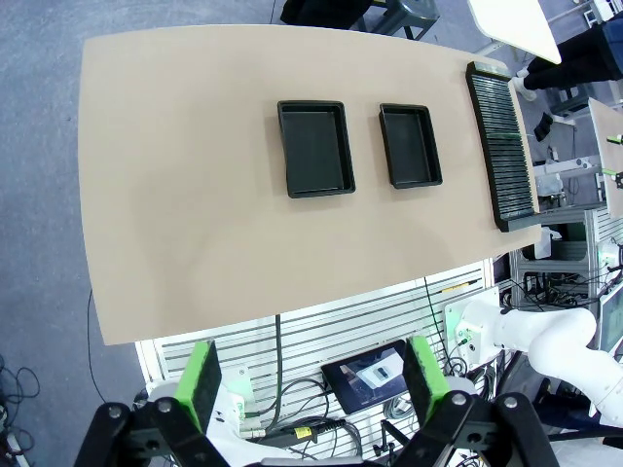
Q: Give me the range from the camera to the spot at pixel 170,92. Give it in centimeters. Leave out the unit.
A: 58
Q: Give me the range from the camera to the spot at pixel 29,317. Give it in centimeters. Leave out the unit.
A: 113
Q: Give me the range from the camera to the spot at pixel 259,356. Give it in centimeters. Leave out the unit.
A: 77
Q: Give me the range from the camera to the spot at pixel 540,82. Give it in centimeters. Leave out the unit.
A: 203
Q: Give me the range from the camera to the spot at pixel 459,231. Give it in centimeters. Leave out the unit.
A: 82
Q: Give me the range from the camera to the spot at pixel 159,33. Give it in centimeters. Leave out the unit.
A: 57
